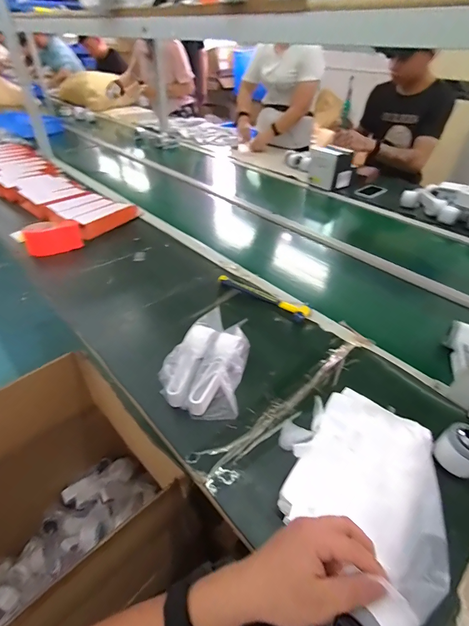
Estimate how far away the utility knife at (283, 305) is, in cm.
80.0
